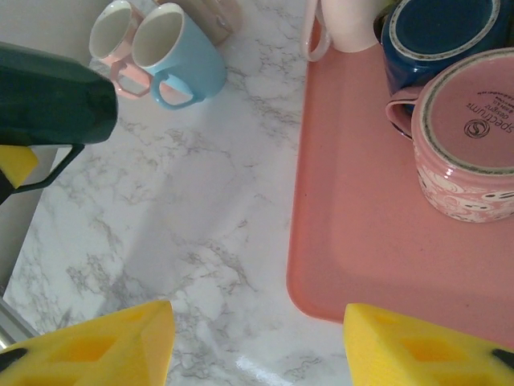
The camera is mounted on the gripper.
With the gripper fixed, is moving the cream mug near (345, 19) to the right what it would take to align them?
a: Yes b: No
b
Would the fingers be to the left of the dark green mug near (52, 92) in this picture?
a: Yes b: No
b
To bring the light blue mug near (177, 52) to the dark green mug near (52, 92), should the robot move it toward the left or the right side of the image?
a: right b: left
b
How does the dark green mug near (52, 92) compare with the light blue mug near (177, 52) in distance from the camera? Select closer or farther.
a: farther b: closer
b
Is the inverted dark blue mug near (438, 33) sitting left or right of the cream mug near (345, 19) in the photo?
a: left b: right
b
I need the image direction: is the dark green mug near (52, 92) up or down from the salmon-pink tray near (361, 242) in this shot?
a: up b: down
a
